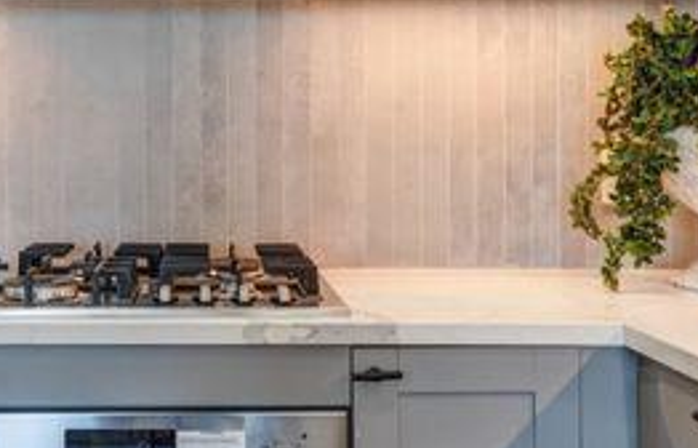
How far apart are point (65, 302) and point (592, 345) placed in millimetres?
809

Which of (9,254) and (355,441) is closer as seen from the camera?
(355,441)

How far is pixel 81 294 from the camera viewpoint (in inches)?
63.3

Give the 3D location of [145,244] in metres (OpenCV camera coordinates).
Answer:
(-0.41, 0.04, 2.02)

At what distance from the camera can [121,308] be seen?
5.14ft

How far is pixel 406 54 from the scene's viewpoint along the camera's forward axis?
2.12 m

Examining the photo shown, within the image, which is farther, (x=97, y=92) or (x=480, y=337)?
(x=97, y=92)

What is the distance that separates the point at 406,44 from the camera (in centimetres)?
212

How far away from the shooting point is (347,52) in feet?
6.90

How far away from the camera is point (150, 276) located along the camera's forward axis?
5.84 feet

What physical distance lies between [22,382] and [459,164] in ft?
3.38

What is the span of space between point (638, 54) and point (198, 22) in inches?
32.9

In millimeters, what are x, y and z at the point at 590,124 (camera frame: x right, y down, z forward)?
(489, -210, 2189)

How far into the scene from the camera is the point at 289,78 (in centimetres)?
209

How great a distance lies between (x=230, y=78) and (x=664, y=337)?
0.98 metres

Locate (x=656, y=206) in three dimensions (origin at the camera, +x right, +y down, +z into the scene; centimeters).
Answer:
(53, -4, 190)

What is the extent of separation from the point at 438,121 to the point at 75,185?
759mm

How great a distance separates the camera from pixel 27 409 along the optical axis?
151 centimetres

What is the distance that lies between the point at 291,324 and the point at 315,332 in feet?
0.12

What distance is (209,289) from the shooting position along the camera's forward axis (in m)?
1.61

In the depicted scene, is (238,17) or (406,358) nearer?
(406,358)
